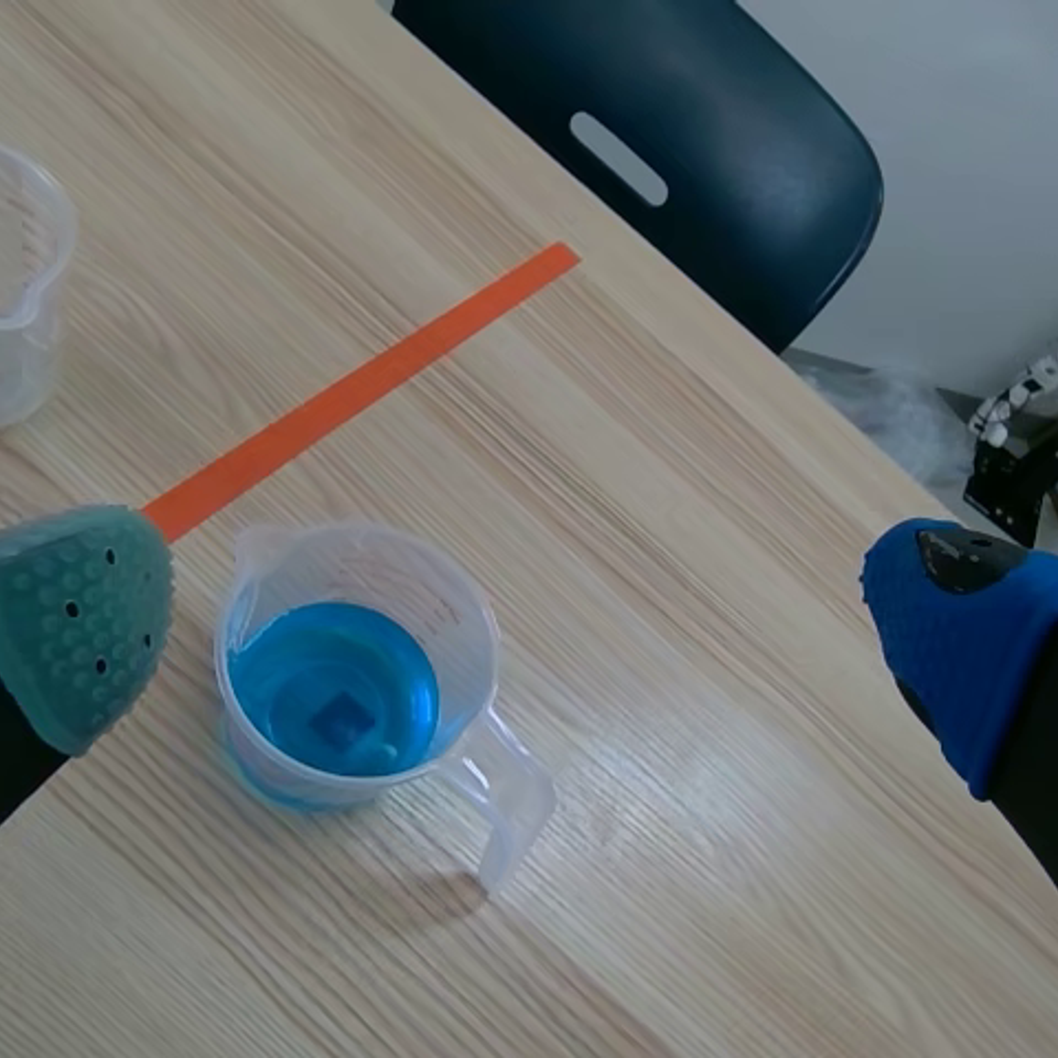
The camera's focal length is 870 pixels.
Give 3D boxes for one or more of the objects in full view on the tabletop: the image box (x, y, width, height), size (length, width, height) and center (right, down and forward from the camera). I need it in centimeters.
- clear plastic measuring cup: [214, 522, 341, 371], [14.6, 9.1, 8.6], [-4.6, 6.8, 33.0] cm

